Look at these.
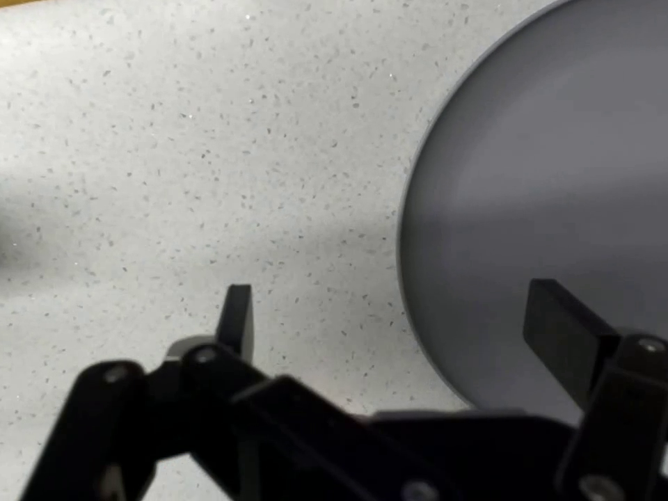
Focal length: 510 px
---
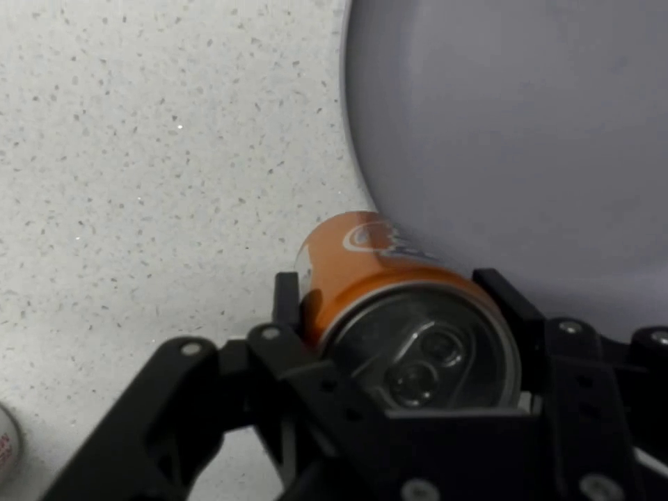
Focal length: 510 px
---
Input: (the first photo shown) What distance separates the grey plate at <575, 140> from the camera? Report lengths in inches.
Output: Roughly 11.3 inches.
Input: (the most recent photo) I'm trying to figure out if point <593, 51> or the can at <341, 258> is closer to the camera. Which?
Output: The can at <341, 258>.
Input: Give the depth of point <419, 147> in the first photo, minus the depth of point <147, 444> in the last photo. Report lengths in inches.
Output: 7.4 inches.
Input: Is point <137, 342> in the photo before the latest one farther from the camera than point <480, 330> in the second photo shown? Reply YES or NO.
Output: YES.
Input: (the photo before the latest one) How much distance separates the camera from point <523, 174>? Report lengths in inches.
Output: Roughly 11.4 inches.
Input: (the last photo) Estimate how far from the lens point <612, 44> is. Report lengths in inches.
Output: Roughly 9.6 inches.
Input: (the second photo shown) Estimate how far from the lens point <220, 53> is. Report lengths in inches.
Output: Roughly 8.9 inches.
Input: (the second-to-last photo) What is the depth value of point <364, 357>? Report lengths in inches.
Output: Roughly 12.2 inches.
